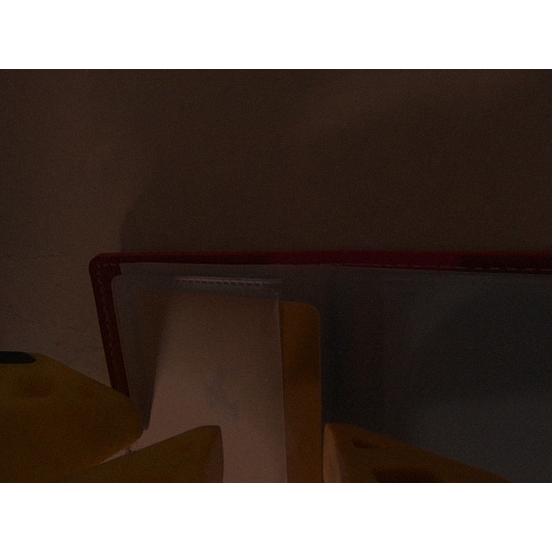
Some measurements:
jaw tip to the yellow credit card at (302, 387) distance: 1.5 cm.
